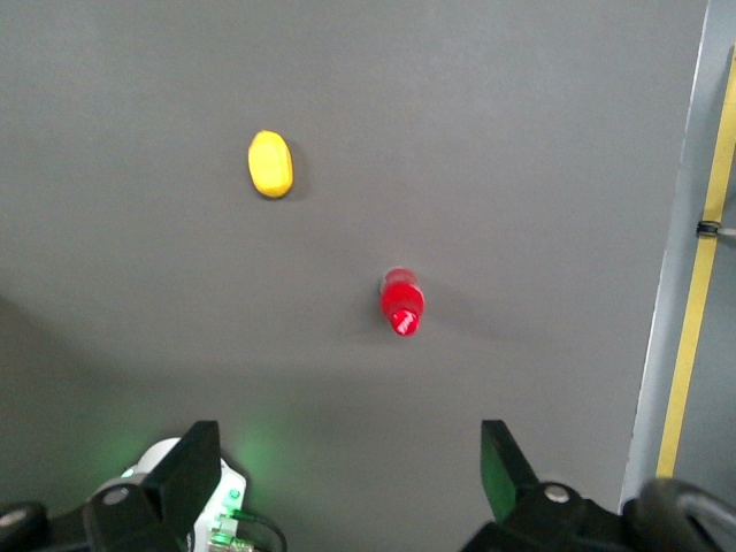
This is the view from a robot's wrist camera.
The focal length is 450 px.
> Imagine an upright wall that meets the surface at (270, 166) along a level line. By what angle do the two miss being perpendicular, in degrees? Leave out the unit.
10
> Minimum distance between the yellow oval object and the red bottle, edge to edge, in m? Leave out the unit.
0.164
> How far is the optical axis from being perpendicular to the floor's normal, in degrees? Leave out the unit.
80
